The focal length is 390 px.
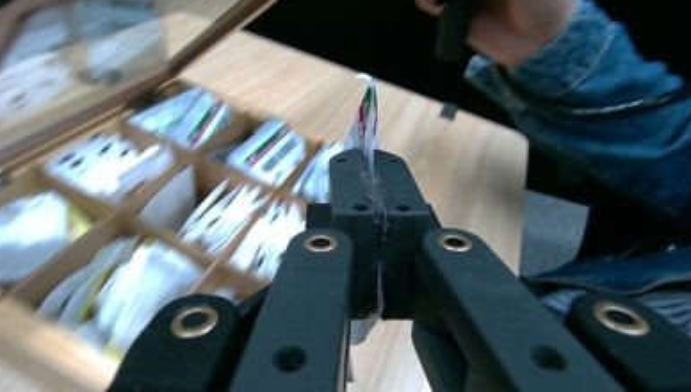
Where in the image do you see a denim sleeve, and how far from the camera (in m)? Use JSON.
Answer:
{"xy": [601, 93], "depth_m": 0.303}

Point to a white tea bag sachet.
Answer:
(367,113)

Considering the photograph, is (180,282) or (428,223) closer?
(428,223)

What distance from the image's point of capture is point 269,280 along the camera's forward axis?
0.210m

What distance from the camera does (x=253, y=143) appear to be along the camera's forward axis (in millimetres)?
290

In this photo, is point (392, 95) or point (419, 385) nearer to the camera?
point (419, 385)

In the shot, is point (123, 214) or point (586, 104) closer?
point (123, 214)

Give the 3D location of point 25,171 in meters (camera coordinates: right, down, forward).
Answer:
(-0.197, -0.015, 0.232)

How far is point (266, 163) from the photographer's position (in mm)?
288

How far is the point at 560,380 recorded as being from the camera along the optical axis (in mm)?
47

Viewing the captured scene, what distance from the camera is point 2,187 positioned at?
22.2cm

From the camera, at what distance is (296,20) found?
0.765 meters

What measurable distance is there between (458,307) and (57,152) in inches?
11.42

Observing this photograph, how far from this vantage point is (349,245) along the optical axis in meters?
0.077

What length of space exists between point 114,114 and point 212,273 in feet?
0.549

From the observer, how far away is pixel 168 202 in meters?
0.253

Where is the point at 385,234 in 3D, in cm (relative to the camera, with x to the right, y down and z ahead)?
(0.9, 0.9, 8.7)

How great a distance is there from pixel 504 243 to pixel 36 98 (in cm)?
39.0

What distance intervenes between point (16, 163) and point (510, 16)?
0.342 m
